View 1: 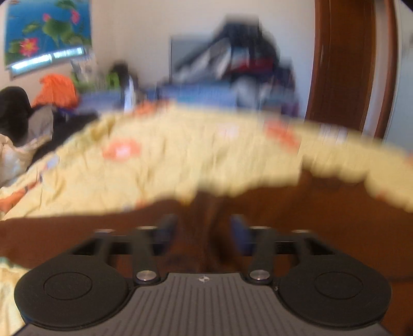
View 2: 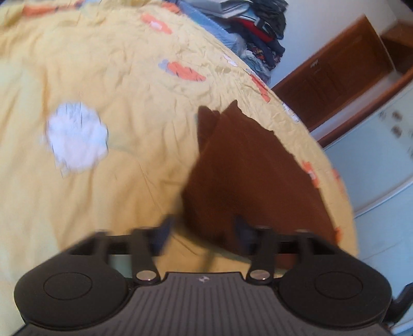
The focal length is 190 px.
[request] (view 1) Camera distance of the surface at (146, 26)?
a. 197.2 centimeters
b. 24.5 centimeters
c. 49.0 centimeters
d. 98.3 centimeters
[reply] a.
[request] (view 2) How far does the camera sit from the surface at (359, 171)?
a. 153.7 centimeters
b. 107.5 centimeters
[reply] b.
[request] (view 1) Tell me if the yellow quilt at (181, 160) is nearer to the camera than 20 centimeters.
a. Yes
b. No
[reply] b.
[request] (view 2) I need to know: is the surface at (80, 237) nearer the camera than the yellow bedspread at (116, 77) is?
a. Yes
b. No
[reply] a.
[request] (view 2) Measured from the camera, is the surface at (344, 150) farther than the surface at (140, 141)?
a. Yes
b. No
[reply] a.
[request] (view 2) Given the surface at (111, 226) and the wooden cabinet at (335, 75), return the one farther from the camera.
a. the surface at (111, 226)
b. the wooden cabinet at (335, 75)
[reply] b.
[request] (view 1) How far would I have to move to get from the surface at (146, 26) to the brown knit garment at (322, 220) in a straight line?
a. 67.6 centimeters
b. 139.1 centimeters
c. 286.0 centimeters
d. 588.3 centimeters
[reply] c.
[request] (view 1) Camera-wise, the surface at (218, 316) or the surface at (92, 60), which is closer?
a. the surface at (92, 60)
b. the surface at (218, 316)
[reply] b.
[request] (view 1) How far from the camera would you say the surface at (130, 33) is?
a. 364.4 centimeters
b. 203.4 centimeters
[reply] b.
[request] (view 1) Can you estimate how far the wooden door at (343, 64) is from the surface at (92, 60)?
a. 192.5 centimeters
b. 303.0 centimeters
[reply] b.
